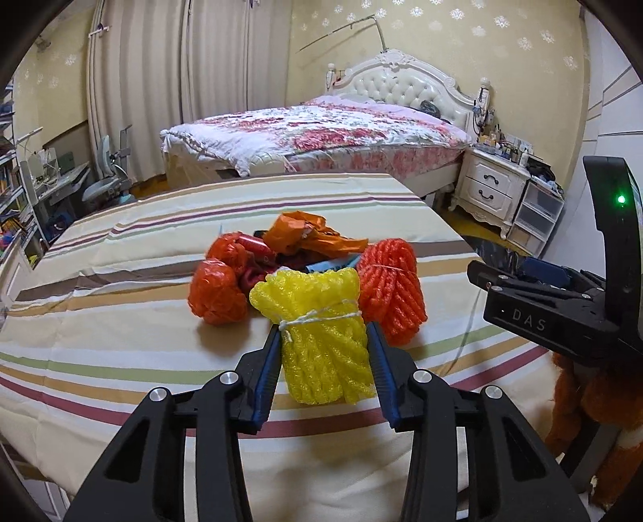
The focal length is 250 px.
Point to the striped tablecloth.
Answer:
(101, 289)

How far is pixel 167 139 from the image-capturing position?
140.4 centimetres

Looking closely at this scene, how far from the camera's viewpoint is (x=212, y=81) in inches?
76.89

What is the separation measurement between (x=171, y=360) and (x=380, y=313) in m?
0.168

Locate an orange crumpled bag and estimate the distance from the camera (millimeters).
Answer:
[310, 235], 217 millimeters

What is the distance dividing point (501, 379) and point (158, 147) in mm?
3059

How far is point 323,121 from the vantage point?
105.7 centimetres

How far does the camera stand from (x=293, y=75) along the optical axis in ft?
8.343

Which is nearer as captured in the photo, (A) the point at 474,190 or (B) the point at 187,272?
(B) the point at 187,272

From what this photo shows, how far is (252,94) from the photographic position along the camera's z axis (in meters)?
2.390

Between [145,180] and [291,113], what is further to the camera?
[145,180]

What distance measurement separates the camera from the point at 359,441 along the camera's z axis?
0.128m

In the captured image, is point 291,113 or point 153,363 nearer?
point 153,363

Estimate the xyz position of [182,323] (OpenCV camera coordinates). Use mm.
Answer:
(-128, 48, 192)

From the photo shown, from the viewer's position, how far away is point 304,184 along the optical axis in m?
0.421

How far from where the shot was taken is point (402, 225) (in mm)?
322

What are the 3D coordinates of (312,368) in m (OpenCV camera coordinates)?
(-0.005, 0.044, 0.104)

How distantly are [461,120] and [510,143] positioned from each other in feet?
1.605

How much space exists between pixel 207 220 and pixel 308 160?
17.86 inches
